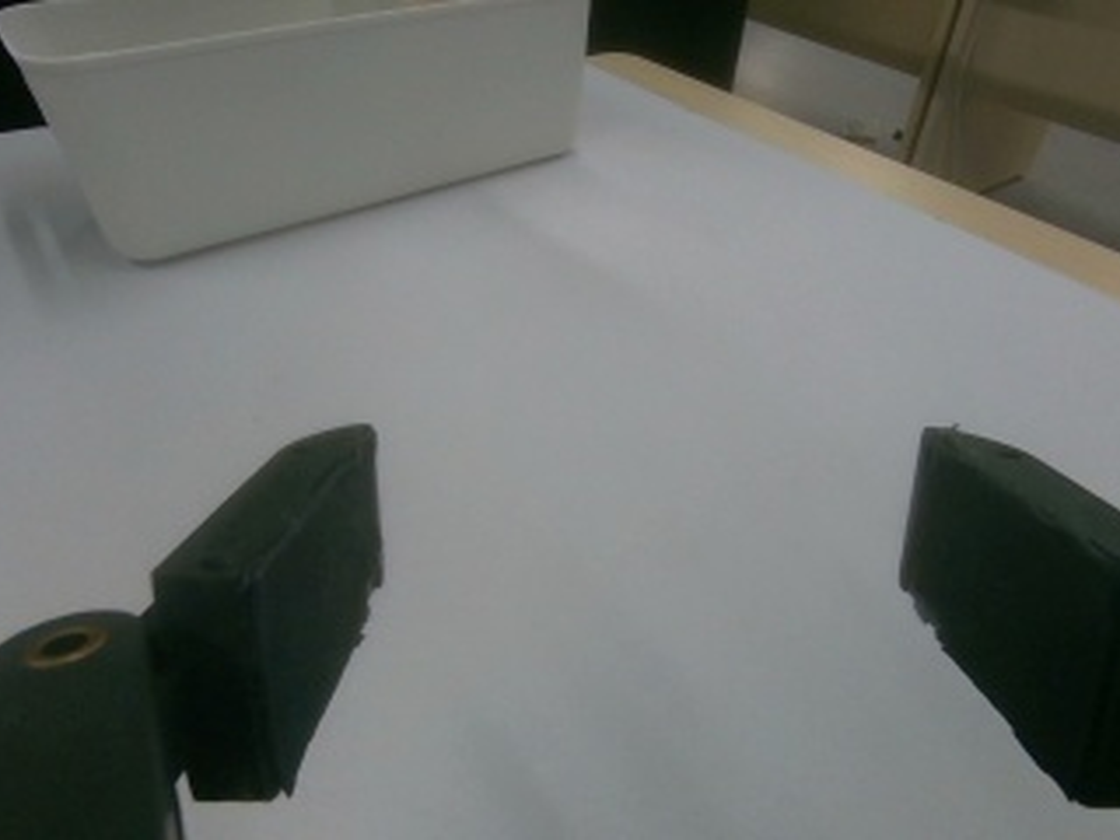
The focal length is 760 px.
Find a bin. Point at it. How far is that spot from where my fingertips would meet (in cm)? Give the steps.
Where the fingertips would meet: pixel (632, 464), depth ≈ 11.2 cm
Bin: pixel (306, 106), depth ≈ 34.5 cm
Forward = object depth - fingertip depth = 34.5 - 11.2 = 23.3 cm
Right of the fingertips ≈ -13.0 cm
Down from the fingertips ≈ -14.9 cm
Total distance = √(forward² + right² + down²) = √(23.3² + (-13.0)² + (-14.9)²) = 30.6 cm
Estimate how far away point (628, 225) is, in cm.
39.4
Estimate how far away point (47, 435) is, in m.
0.267
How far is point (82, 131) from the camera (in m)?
0.304
